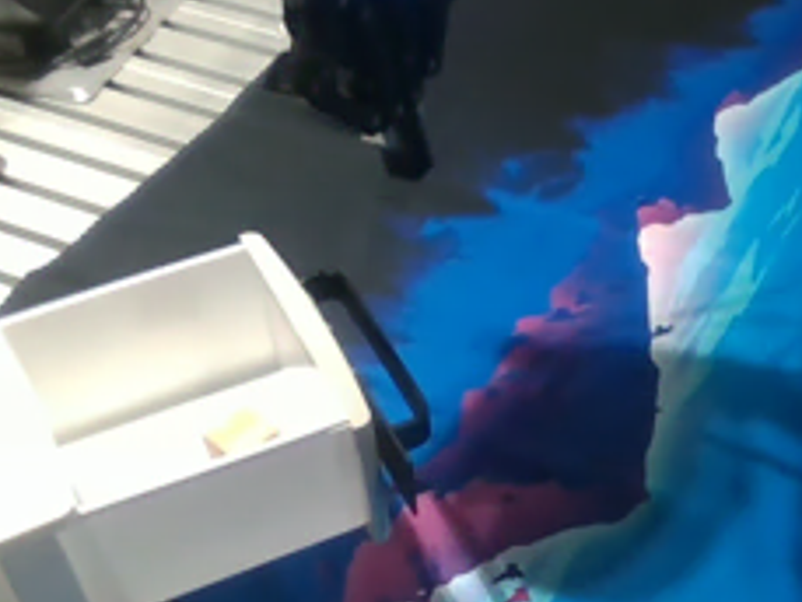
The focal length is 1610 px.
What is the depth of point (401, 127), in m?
0.809
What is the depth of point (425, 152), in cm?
83.1
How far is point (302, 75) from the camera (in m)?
0.744
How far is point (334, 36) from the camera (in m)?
0.751
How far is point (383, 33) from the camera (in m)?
0.779
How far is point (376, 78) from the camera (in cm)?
77.8
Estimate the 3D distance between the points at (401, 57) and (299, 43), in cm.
6.3
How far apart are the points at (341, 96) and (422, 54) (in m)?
0.068
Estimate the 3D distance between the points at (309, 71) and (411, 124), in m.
0.079
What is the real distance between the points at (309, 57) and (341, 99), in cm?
2.5
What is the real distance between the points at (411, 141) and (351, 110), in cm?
5.2
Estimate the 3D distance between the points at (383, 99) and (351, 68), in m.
0.021
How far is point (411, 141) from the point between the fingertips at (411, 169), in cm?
2.5
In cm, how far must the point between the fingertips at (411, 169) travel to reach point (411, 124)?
2.8
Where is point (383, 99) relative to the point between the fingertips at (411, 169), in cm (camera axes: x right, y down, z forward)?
-0.7, -2.4, -5.2
